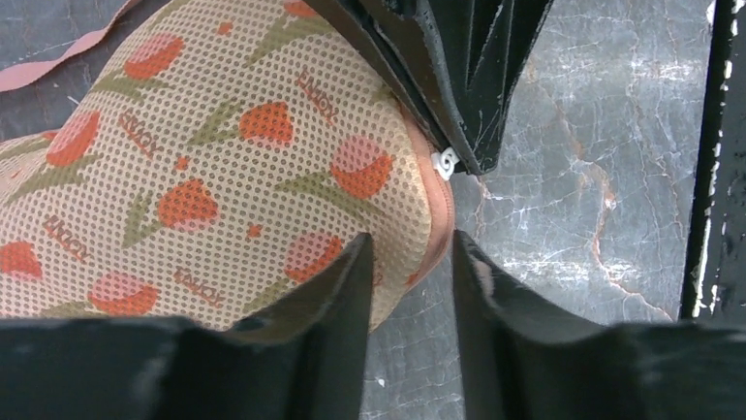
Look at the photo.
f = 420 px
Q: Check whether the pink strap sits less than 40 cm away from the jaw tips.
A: Yes.
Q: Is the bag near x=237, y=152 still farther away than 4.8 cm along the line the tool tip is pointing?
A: No.
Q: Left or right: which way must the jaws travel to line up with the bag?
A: Left.
